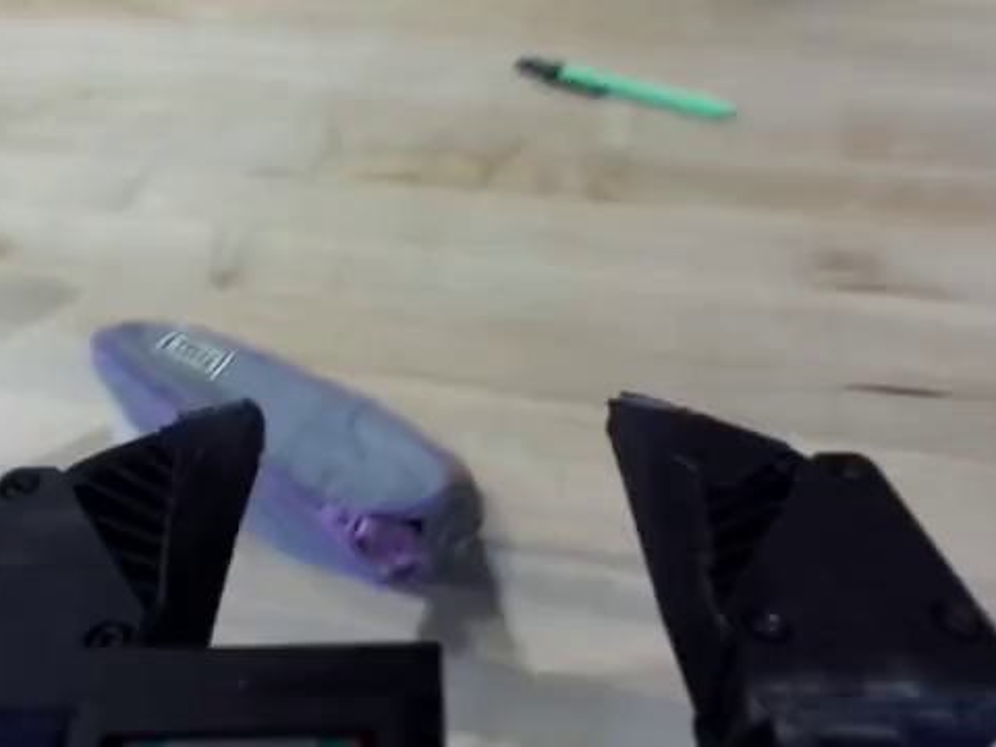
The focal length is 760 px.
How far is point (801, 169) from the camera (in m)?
0.469
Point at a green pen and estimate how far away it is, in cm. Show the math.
Position in the image: (590, 81)
Edge pixels: (517, 63), (730, 115)
Span in the image = √((730 - 517)² + (115 - 63)²) = 219 px
Physical span ≈ 14.6 cm
Distance from the camera = focal length · physical span / span in the image = 760 · 14.6 / 219 = 50.7 cm
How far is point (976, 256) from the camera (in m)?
0.434
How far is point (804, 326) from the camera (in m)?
0.432
